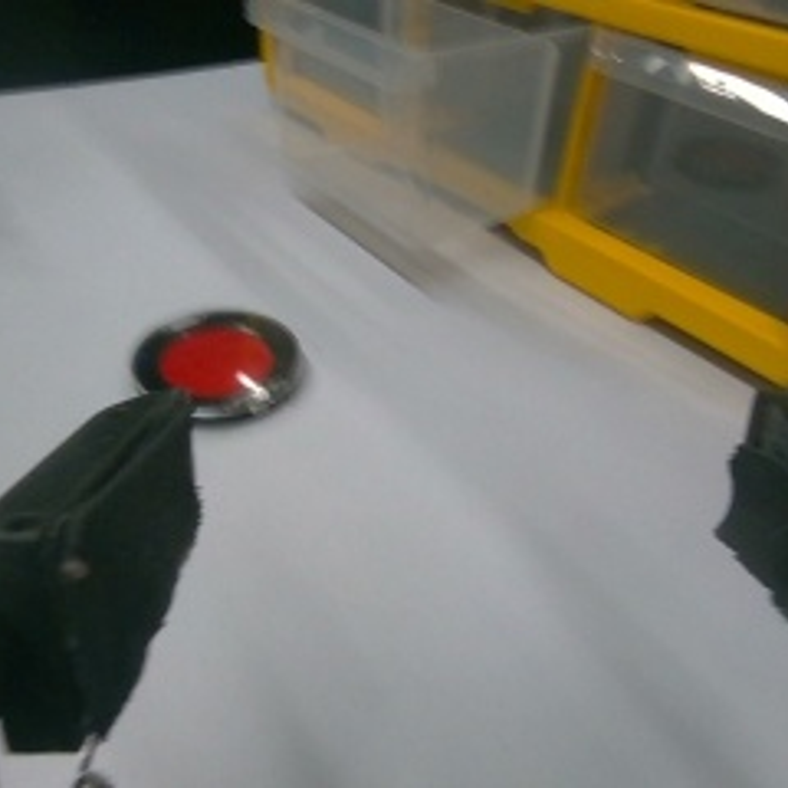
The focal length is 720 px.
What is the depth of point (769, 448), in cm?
8.7
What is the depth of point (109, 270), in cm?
32.0
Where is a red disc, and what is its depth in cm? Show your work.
Pixel: (218, 359)
Edges: (159, 362), (274, 362)
Size in pixels = 274 - 159 = 115 px
Physical size ≈ 4.2 cm
Distance = focal length × physical size / size in pixels = 720 × 4.2 / 115 = 26.3 cm
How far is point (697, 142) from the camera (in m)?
0.271
